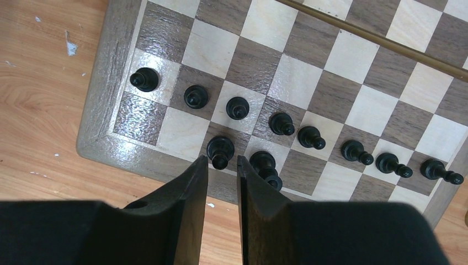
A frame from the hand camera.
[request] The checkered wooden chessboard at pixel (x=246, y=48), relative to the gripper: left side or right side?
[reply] right
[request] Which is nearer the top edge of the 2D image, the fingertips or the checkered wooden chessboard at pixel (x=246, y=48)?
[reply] the checkered wooden chessboard at pixel (x=246, y=48)
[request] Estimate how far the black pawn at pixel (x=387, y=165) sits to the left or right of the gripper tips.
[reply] right: 0.119 metres
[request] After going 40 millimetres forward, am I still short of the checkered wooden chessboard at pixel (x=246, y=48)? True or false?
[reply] true
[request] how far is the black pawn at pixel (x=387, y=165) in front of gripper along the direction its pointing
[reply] 0.011 metres
